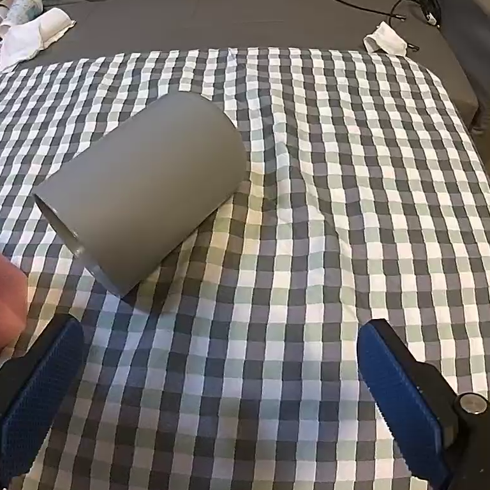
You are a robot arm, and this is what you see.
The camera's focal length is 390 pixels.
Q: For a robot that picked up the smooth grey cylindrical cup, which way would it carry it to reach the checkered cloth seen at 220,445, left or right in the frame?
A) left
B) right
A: B
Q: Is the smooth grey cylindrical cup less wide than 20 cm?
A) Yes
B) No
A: A
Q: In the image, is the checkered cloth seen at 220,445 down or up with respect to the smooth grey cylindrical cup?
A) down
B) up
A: A
